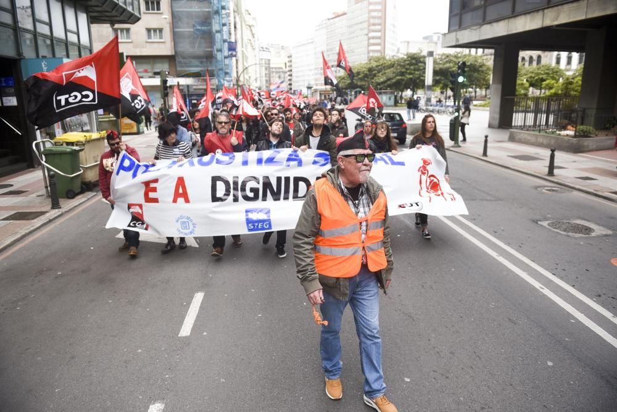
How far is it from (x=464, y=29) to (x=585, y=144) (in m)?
11.9

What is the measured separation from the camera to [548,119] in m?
25.0

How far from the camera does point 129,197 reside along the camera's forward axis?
23.5 feet

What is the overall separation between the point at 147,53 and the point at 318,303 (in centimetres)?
5652

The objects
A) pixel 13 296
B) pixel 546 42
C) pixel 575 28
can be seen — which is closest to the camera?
pixel 13 296

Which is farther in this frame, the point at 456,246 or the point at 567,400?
the point at 456,246

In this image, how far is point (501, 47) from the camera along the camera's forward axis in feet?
96.0

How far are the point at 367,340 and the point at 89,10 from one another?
2415 centimetres

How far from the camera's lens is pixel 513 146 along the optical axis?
21.2 m

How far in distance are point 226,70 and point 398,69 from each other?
25231mm

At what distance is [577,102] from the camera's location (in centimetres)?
2647

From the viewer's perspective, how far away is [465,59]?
64.1m

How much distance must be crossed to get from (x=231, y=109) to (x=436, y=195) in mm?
12648

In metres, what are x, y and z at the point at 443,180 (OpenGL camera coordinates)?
(2.29, 0.43, -8.05)

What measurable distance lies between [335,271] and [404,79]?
7137 cm

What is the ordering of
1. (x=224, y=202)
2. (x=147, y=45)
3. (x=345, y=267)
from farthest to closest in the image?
(x=147, y=45) → (x=224, y=202) → (x=345, y=267)

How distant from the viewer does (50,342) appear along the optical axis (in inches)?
188

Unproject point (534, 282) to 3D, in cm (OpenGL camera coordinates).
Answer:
(290, -98, -610)

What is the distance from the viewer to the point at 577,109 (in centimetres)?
2273

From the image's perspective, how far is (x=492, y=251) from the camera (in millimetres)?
7309

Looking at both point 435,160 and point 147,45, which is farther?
point 147,45

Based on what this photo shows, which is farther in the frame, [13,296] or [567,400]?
[13,296]

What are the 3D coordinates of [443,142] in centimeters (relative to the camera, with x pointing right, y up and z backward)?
(233, 110, -821)
